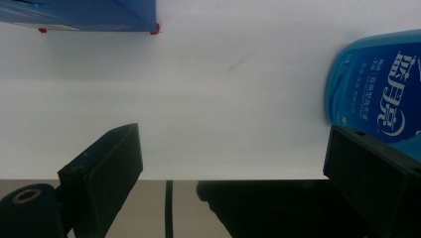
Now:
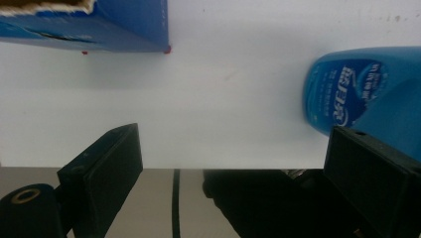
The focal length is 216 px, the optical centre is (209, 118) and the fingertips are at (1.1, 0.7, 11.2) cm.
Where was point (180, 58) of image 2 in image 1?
[171, 40]
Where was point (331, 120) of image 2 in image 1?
[372, 125]
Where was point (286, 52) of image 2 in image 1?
[308, 35]
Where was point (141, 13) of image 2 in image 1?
out of view
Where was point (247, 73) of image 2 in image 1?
[258, 62]
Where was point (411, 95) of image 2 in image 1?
out of view
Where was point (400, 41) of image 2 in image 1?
out of view
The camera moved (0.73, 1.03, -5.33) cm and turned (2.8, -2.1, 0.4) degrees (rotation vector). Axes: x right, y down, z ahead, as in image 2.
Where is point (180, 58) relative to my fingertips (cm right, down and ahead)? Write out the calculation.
Same point in image 1: (171, 40)
Lens distortion: small
Corrected for the turn = (171, 40) rotated by (-2.8, 2.1, -0.4) degrees = (179, 52)
Shift in y = 52 − 58 = -6 px, too small to triangulate
Estimated depth ≈ 23.8 cm
Right of the camera = (x − centre x) × depth ÷ focal length = (180 − 209) × 23.8 ÷ 216 = -3.2 cm
Down from the camera = (y − centre y) × depth ÷ focal length = (58 − 118) × 23.8 ÷ 216 = -6.6 cm
Offset = (right, down, depth) − fingertips = (-3.2, -6.6, 23.8) − (1.1, 0.7, 11.2) = (-4.3, -7.3, 12.6) cm
Is that point where the fingertips would close? no
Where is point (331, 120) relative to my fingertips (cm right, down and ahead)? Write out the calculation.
Same point in image 1: (372, 125)
Lens distortion: small
Corrected for the turn = (372, 125) rotated by (-2.8, 2.1, -0.4) degrees = (385, 135)
Shift in x = 385 − 331 = 54 px
Pixels from centre = 385 − 209 = 176 px
Depth = (focal length × move right − pixels from centre × move ahead) ÷ shift = (216 × 0.73 − 176 × (-5.33)) ÷ 54 = (157.68 − (-938.08)) ÷ 54 = 1095.76 ÷ 54 = 20.3 cm
Right of the camera = (x − centre x) × depth ÷ focal length = (331 − 209) × 20.3 ÷ 216 = 11.5 cm
Down from the camera = (y − centre y) × depth ÷ focal length = (120 − 118) × 20.3 ÷ 216 = 0.2 cm
Offset = (right, down, depth) − fingertips = (11.5, 0.2, 20.3) − (1.1, 0.7, 11.2) = (10.4, -0.5, 9.1) cm
Is that point where the fingertips would close? no
